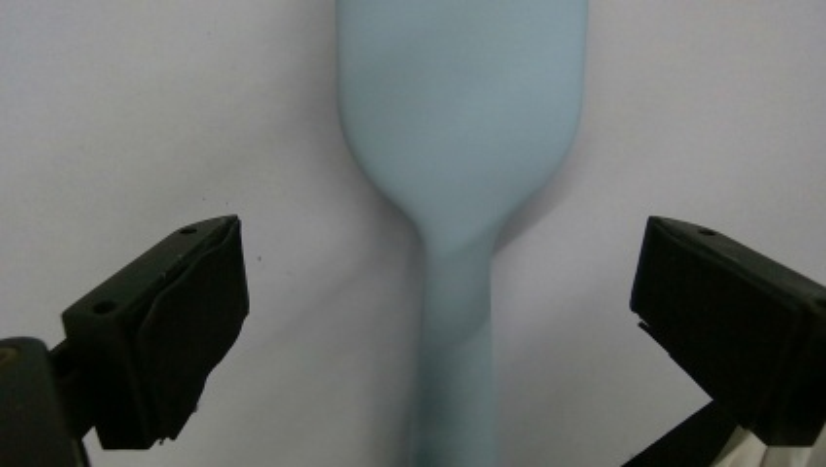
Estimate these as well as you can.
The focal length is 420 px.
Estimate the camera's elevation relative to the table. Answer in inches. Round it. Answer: It's 6 inches up.
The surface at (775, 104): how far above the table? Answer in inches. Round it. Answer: It's 0 inches up.
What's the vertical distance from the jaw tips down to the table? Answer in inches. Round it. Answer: I'd estimate 2 inches.
